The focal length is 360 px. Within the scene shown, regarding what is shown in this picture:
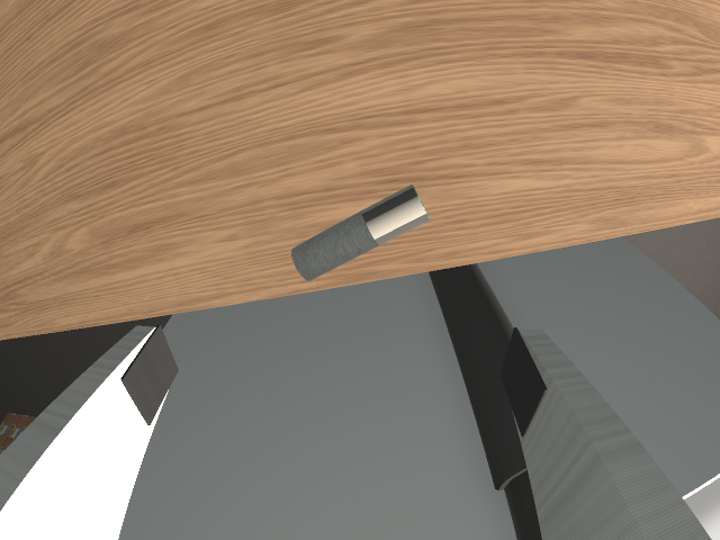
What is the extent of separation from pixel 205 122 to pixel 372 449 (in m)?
0.352

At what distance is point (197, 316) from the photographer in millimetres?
682

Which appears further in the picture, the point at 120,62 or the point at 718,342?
the point at 718,342

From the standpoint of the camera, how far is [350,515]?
0.963 feet

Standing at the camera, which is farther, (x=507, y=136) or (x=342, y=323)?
(x=342, y=323)

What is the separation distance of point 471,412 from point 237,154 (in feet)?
1.182

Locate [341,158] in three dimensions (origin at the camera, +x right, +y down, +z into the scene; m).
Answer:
(-0.009, -0.051, 0.158)

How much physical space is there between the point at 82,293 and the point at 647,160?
1.198 ft

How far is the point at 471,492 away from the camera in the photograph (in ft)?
0.951

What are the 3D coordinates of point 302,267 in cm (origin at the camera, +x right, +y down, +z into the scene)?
(-2.7, -0.1, 16.5)

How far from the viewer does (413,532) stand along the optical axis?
0.266m

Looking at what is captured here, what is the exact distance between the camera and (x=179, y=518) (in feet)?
0.987

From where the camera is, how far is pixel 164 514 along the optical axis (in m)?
0.304

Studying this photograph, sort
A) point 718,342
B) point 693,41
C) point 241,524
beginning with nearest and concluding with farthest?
point 693,41 < point 241,524 < point 718,342

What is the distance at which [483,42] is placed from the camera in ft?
0.428

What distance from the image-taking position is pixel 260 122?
14.9 centimetres

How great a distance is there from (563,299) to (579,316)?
0.159ft

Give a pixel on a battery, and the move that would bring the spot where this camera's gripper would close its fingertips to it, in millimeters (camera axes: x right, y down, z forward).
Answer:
(360,233), offset (8, -38, 70)
